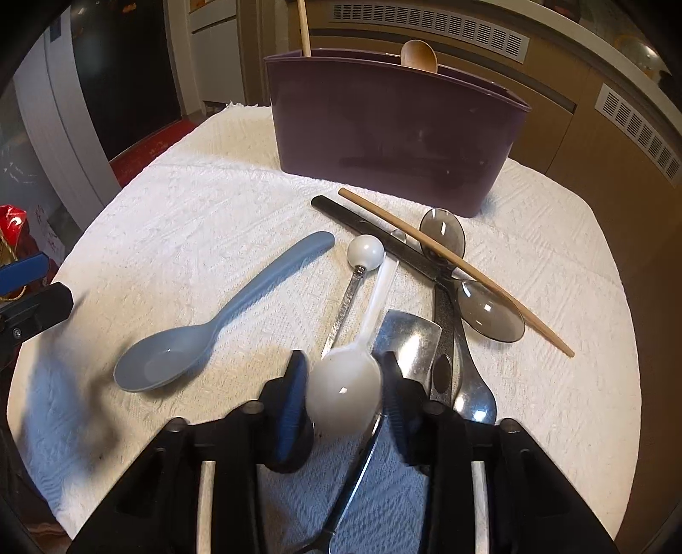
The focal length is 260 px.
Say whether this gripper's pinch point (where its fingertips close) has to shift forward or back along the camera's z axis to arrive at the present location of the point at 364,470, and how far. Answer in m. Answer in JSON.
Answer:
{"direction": "back", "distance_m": 0.028}

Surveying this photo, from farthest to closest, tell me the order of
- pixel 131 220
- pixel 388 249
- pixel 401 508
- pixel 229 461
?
pixel 131 220, pixel 388 249, pixel 401 508, pixel 229 461

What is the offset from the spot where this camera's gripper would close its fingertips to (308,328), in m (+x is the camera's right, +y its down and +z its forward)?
(-0.019, -0.015, 0.010)

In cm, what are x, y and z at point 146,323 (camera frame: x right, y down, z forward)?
(-12.6, 2.2, 13.3)

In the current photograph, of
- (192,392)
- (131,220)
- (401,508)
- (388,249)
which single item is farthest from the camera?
(131,220)

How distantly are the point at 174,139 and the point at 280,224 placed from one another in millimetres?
1961

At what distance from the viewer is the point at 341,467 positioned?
10.2 cm

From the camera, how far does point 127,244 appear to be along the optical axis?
169 mm

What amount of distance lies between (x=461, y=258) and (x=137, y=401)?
22.1cm

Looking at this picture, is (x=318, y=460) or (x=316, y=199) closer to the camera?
(x=318, y=460)

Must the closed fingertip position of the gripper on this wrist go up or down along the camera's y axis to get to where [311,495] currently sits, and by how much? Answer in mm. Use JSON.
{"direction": "down", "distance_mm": 59}

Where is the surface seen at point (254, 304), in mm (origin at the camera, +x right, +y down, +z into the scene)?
(-51, 9, 145)

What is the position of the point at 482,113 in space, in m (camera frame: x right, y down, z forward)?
(0.087, -0.109, 0.119)

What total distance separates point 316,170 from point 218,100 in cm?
199.0

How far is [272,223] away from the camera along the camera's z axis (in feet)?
0.589

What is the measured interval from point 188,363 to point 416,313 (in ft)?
0.432

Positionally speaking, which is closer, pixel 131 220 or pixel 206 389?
pixel 206 389

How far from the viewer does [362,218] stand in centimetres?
17.7

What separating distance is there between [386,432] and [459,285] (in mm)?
93

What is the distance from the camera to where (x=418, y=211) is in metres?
0.193

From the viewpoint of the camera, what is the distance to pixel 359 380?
113 mm

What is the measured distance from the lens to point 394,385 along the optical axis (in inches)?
3.66

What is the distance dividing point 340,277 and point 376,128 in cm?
10.6

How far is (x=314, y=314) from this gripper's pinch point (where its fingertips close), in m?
0.031

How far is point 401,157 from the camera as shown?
0.169 meters

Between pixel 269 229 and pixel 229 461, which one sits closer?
pixel 229 461

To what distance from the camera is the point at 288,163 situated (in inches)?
8.13
